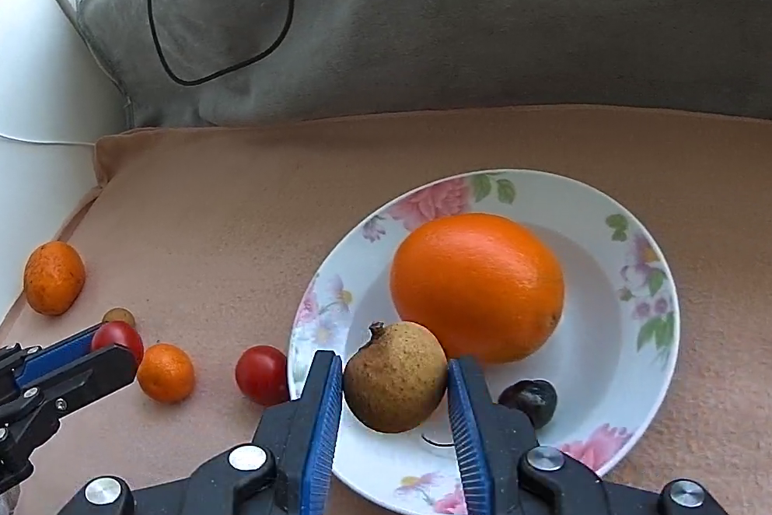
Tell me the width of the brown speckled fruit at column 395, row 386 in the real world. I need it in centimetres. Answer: About 2.5 centimetres.
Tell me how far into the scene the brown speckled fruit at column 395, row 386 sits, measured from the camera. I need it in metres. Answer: About 0.113 metres.
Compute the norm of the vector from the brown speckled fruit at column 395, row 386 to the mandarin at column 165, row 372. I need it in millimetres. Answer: About 198 millimetres.
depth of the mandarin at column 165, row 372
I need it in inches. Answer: About 10.0 inches.
